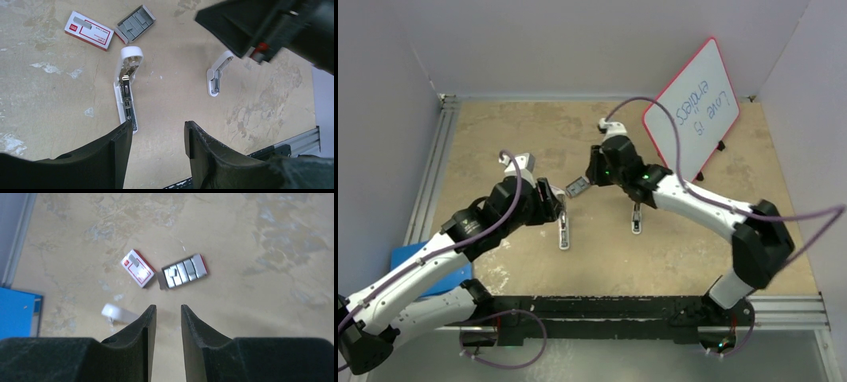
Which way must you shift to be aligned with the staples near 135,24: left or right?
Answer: left
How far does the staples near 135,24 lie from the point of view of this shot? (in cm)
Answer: 32.2
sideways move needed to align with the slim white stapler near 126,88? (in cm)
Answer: left: 6.4
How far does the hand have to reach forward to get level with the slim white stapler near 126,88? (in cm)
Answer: 11.5
